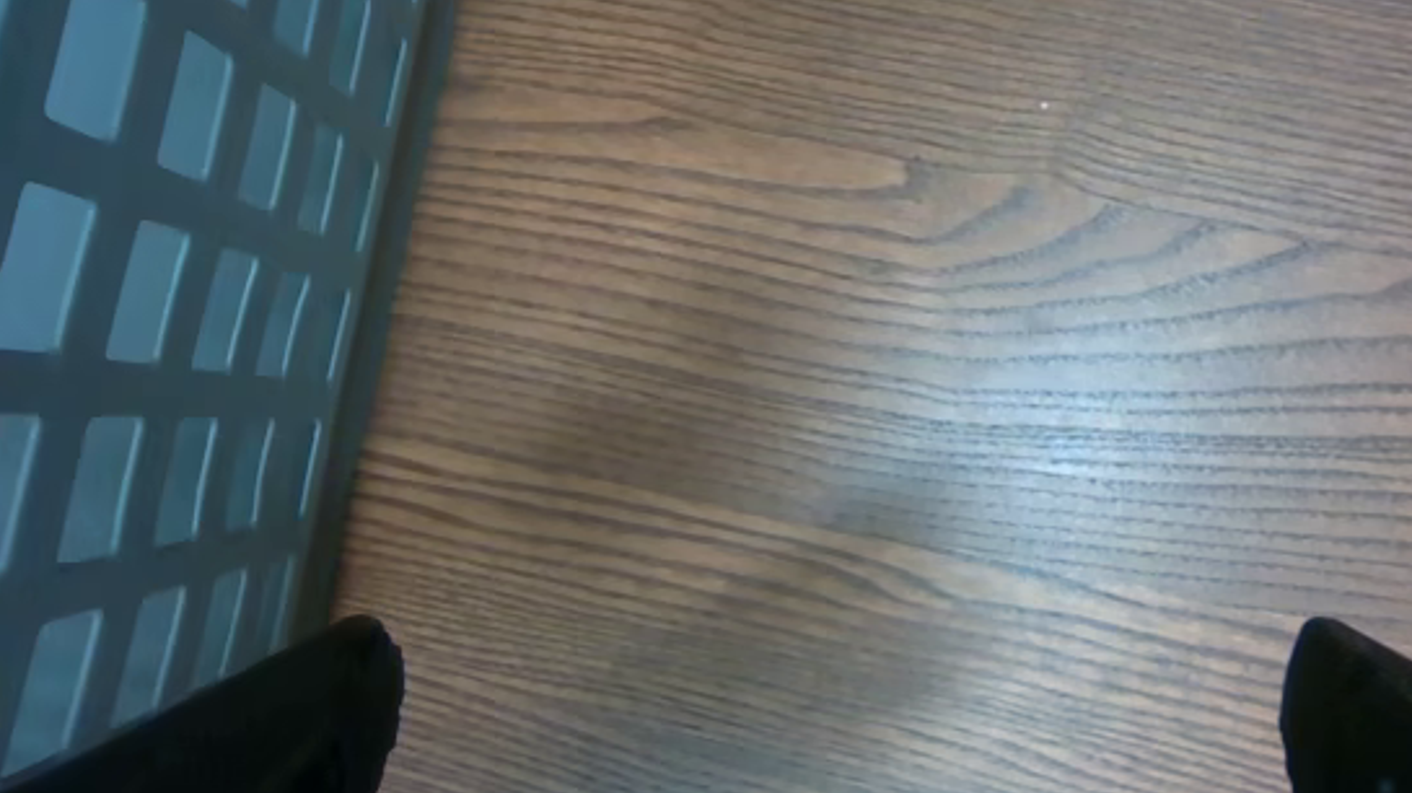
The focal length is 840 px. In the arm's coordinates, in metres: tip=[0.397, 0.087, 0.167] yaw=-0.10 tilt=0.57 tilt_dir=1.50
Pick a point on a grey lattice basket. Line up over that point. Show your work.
Grey lattice basket: pixel (224, 27)
Spot straight below the gripper: (835, 538)
Offset right in the image ~ -0.120 m
Offset up in the image ~ 0.107 m
Image right, in the arm's axes = (cos(yaw), sin(yaw)) = (cos(-0.10), sin(-0.10)) = (0.995, -0.100)
Image up, in the arm's axes = (-sin(yaw), cos(yaw)) = (0.100, 0.995)
Move = offset right * image right + offset up * image up = -0.120 * (0.995, -0.100) + 0.107 * (0.100, 0.995) = (-0.109, 0.118) m
Target = tip + move = (0.397, 0.087) + (-0.109, 0.118) = (0.288, 0.205) m
Distance to move = sqrt((-0.109)**2 + 0.118**2) = 0.161 m
Lined up before moving (within 0.02 m)? 0.161 >= 0.02, so no
